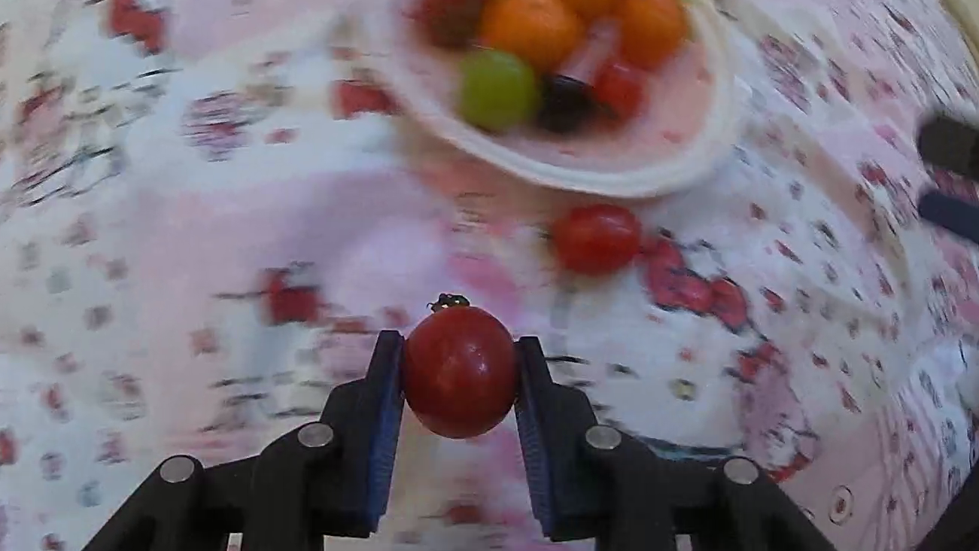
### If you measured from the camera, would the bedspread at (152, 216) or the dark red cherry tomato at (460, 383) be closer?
The dark red cherry tomato is in front.

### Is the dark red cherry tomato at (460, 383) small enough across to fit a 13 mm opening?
No.

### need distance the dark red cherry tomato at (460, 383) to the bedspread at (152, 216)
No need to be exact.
Straight line: 0.13 m.

